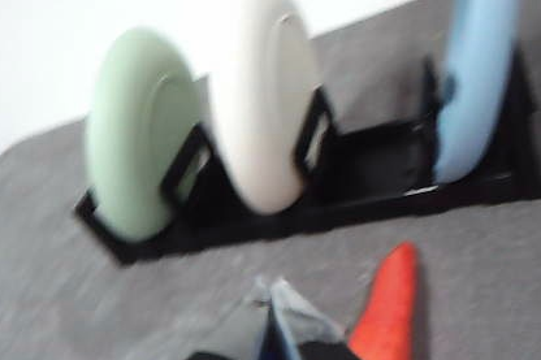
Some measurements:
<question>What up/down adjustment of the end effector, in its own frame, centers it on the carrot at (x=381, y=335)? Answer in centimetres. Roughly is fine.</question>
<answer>13 centimetres down</answer>
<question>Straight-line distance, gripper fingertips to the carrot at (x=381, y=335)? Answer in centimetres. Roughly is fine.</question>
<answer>23 centimetres</answer>
